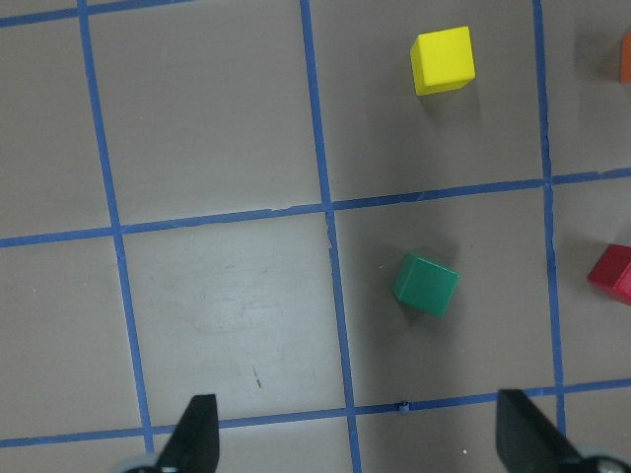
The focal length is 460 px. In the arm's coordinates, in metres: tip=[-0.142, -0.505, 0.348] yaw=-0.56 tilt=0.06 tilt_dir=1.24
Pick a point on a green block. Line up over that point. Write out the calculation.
Green block: pixel (426, 285)
Where the gripper would land: (335, 270)
Offset right in the image ≈ 0.092 m
Offset up in the image ≈ -0.011 m
Image right, in the arm's axes = (cos(yaw), sin(yaw)) = (cos(-0.56), sin(-0.56)) = (0.847, -0.531)
Image up, in the arm's axes = (-sin(yaw), cos(yaw)) = (0.531, 0.847)
Move = offset right × image right + offset up × image up = 0.092 × (0.847, -0.531) + (-0.011) × (0.531, 0.847) = (0.072, -0.058) m
New position = tip + move = (-0.142, -0.505) + (0.072, -0.058) = (-0.070, -0.563) m
Length of the move = √(0.072² + (-0.058)²) = 0.092 m
Lined up before moving (within 0.02 m)? 0.092 ≥ 0.02, so no
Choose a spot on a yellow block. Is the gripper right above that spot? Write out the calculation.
Yellow block: pixel (441, 54)
Where the gripper would land: (335, 270)
Offset right in the image ≈ 0.104 m
Offset up in the image ≈ 0.218 m
Image right, in the arm's axes = (cos(yaw), sin(yaw)) = (cos(-0.56), sin(-0.56)) = (0.847, -0.531)
Image up, in the arm's axes = (-sin(yaw), cos(yaw)) = (0.531, 0.847)
Move = offset right × image right + offset up × image up = 0.104 × (0.847, -0.531) + 0.218 × (0.531, 0.847) = (0.204, 0.129) m
New position = tip + move = (-0.142, -0.505) + (0.204, 0.129) = (0.062, -0.376) m
Length of the move = √(0.204² + 0.129²) = 0.241 m
Lined up (within 0.02 m)? 0.241 ≥ 0.02, so no
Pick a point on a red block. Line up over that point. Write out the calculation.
Red block: pixel (609, 275)
Where the gripper would land: (335, 270)
Offset right in the image ≈ 0.290 m
Offset up in the image ≈ -0.006 m
Image right, in the arm's axes = (cos(yaw), sin(yaw)) = (cos(-0.56), sin(-0.56)) = (0.847, -0.531)
Image up, in the arm's axes = (-sin(yaw), cos(yaw)) = (0.531, 0.847)
Move = offset right × image right + offset up × image up = 0.290 × (0.847, -0.531) + (-0.006) × (0.531, 0.847) = (0.242, -0.159) m
New position = tip + move = (-0.142, -0.505) + (0.242, -0.159) = (0.100, -0.664) m
Length of the move = √(0.242² + (-0.159)²) = 0.290 m
Lined up before moving (within 0.02 m)? 0.290 ≥ 0.02, so no
